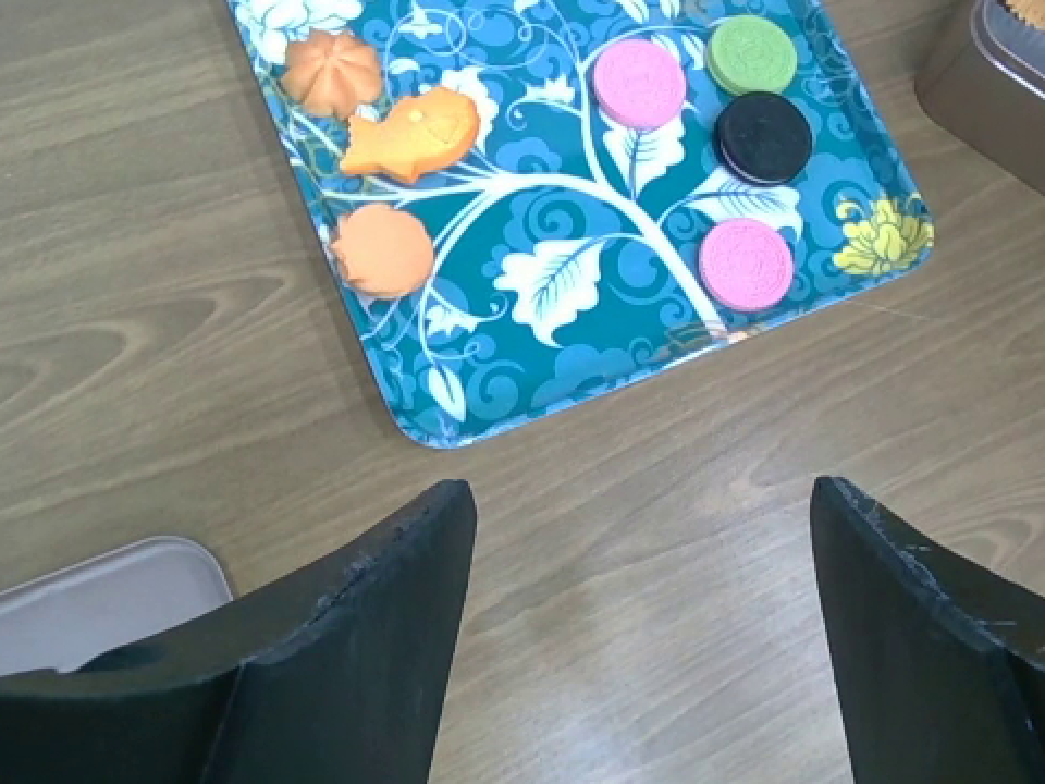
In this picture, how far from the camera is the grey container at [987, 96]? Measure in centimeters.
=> That's 41.3 cm.
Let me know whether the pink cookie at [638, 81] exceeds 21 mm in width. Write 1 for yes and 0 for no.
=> 1
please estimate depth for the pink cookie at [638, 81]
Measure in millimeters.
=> Roughly 399 mm from the viewpoint.
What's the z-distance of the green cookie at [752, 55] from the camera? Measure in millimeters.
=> It's 411 mm away.
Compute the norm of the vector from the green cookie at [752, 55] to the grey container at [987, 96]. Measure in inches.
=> My estimate is 4.6 in.
